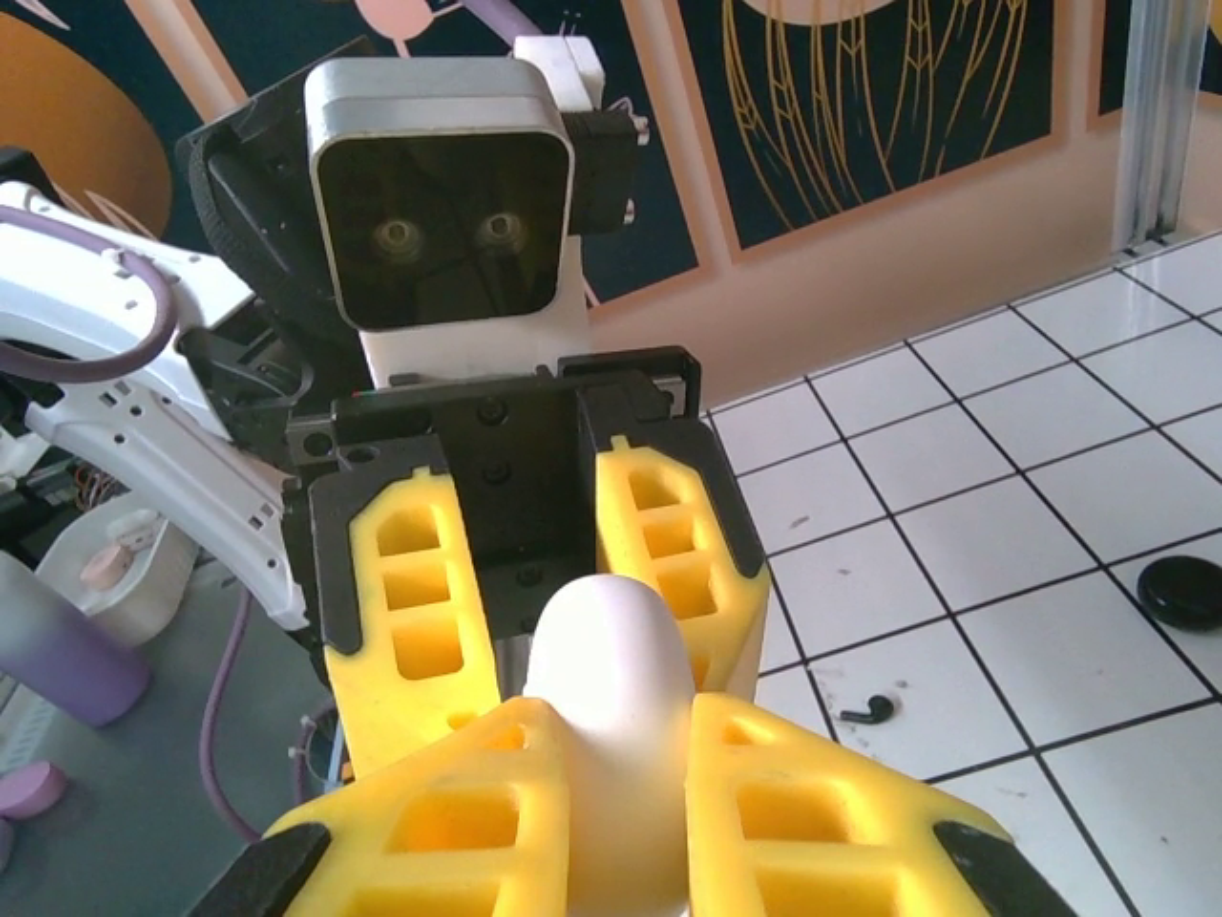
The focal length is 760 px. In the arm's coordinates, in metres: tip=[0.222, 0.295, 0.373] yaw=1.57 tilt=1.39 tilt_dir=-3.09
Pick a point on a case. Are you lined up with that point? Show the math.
Case: at (608, 726)
Where the gripper would land if it went straight down: (627, 744)
Offset right in the image ≈ 0.001 m
Offset up in the image ≈ -0.003 m
Image right, in the arm's axes = (cos(yaw), sin(yaw)) = (cos(1.57), sin(1.57)) = (0.001, 1.000)
Image up, in the arm's axes = (-sin(yaw), cos(yaw)) = (-1.000, 0.001)
Move = offset right · image right + offset up · image up = 0.001 · (0.001, 1.000) + (-0.003) · (-1.000, 0.001) = (0.003, 0.001) m
Goal = tip + move = (0.222, 0.295) + (0.003, 0.001) = (0.225, 0.296) m
Length of the move = √(0.003² + 0.001²) = 0.003 m
Lined up (within 0.02 m)? 0.003 < 0.02, so yes
